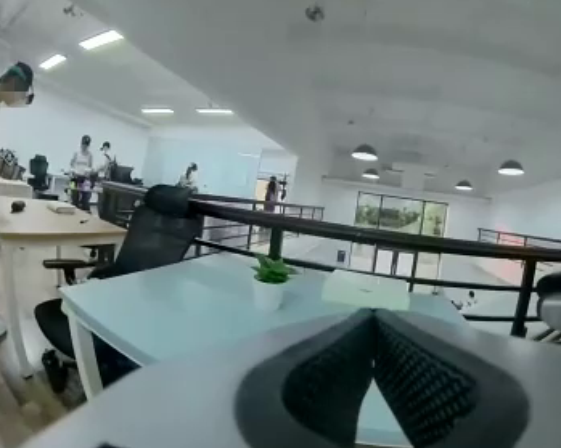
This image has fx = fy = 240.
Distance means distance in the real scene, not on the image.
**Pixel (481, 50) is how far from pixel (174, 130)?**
approx. 7.1 metres

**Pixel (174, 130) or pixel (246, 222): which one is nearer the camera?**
pixel (246, 222)

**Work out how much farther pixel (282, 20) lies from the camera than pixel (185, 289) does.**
approx. 2.0 metres

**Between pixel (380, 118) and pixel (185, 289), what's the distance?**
approx. 5.5 metres

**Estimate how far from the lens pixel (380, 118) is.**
approx. 4.9 metres

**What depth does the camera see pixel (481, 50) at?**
approx. 2.0 metres

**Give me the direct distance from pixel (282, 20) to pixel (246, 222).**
approx. 3.2 metres

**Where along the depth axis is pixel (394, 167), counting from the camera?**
approx. 6.1 metres

